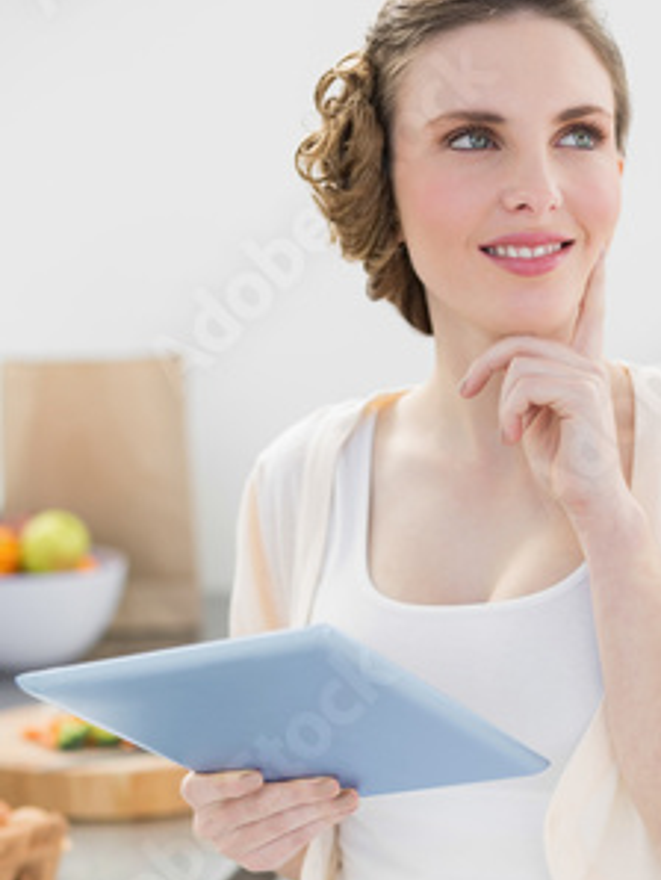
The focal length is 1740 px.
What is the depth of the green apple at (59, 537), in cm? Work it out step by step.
Opposite edges: (19, 541), (91, 541)
True size ≈ 8.6 cm
Size in the image = 91 - 19 = 72 px
Depth = focal length · true size / size in the image = 1740 · 8.6 / 72 = 207.8 cm
